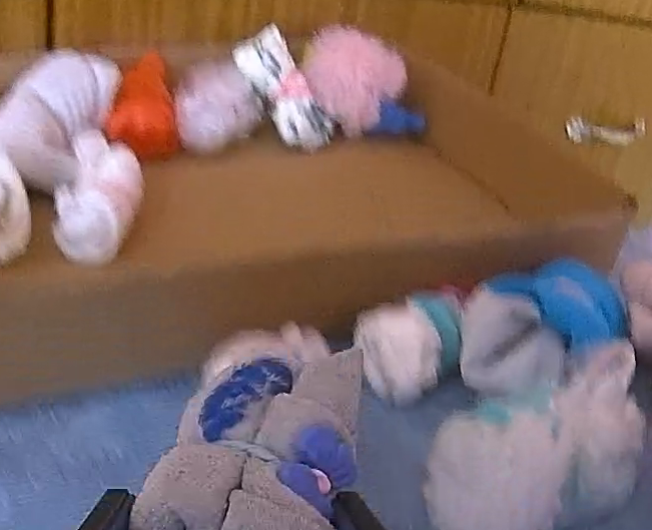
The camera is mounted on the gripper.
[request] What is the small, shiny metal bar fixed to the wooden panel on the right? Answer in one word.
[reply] Handle
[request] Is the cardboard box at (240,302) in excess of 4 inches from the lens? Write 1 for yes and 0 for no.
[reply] 1
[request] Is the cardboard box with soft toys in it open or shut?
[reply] Open at the top
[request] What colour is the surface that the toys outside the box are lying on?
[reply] The surface under those toys is blue.
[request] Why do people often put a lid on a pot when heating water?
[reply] A lid keeps the heat in, so the water boils faster.
